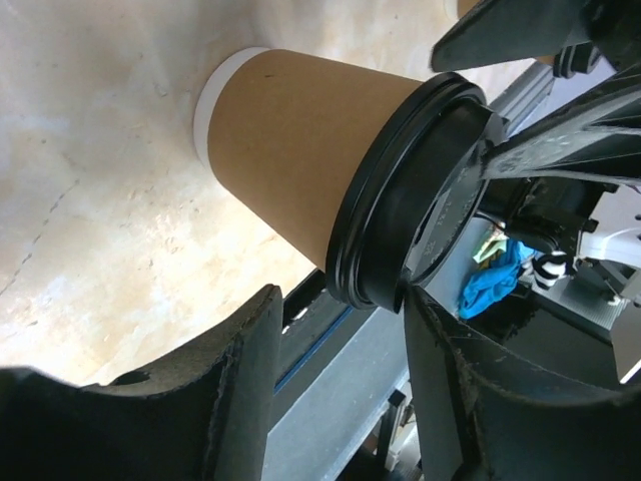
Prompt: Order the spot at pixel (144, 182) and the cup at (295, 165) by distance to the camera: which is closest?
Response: the cup at (295, 165)

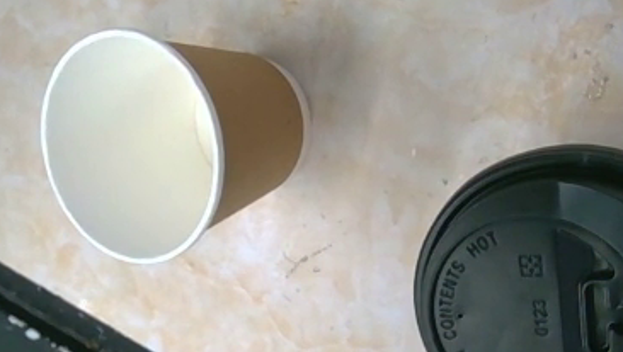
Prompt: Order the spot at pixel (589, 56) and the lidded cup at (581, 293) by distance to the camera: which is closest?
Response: the lidded cup at (581, 293)

